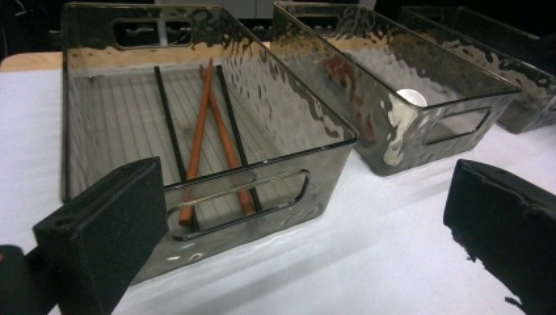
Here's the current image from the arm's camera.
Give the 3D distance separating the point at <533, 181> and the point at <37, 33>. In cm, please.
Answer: Around 187.9 centimeters.
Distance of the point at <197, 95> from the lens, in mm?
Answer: I'd say 321 millimeters.
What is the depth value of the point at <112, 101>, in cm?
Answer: The point at <112, 101> sits about 29.0 centimeters away.
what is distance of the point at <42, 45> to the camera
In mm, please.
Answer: 1382 millimeters, roughly.
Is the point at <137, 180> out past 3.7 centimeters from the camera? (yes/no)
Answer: yes
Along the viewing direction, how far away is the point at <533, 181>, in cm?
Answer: That's 29.7 centimeters.
